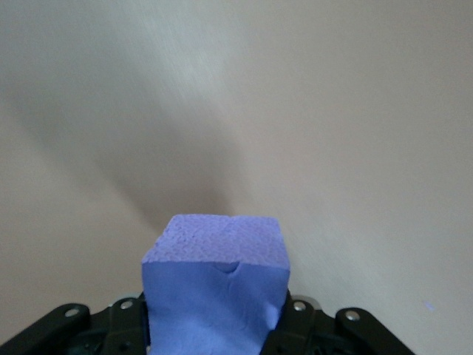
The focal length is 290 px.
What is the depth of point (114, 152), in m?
0.227
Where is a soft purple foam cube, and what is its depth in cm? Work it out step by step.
Position in the image: (216, 270)
Opposite edges: (143, 284), (287, 284)
Span in the image = 287 − 143 = 144 px
Actual span ≈ 5.8 cm
Depth = focal length × actual span / span in the image = 290 × 5.8 / 144 = 11.7 cm
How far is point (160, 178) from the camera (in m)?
0.231
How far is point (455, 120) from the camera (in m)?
0.231
